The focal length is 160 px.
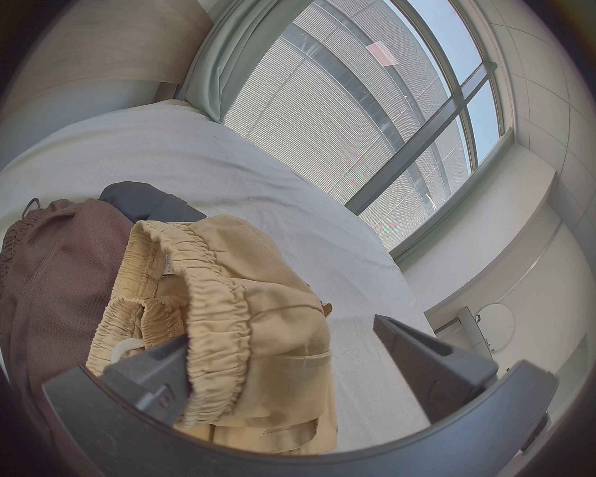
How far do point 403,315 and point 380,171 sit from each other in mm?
1245

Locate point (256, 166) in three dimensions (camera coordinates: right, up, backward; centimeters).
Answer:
(-16.7, 29.4, -61.2)

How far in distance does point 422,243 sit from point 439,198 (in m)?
0.605

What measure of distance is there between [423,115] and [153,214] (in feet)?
6.156

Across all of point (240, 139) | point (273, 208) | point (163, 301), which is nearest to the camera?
point (163, 301)

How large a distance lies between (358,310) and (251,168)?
0.594 metres

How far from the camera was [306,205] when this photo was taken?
0.675 metres

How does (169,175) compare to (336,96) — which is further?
(336,96)

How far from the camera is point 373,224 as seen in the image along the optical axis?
165.4 centimetres

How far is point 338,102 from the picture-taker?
2.868 feet

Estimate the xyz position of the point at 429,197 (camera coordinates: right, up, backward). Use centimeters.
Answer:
(152.1, 48.0, -150.7)

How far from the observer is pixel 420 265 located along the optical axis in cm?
170.9

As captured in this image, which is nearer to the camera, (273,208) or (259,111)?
(273,208)

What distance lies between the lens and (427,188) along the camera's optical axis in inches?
55.82

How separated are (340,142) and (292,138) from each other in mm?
374

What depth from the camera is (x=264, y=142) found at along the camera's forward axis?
99.0 centimetres

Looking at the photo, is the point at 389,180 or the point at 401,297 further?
the point at 389,180

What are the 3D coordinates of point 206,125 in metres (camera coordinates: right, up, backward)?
(-0.415, 0.513, -0.574)

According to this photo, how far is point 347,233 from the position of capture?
813 millimetres

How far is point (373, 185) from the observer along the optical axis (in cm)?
134.6

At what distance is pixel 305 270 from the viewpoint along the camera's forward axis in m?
0.366

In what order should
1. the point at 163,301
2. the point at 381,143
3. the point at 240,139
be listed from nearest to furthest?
1. the point at 163,301
2. the point at 240,139
3. the point at 381,143

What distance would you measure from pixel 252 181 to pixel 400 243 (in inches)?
78.22
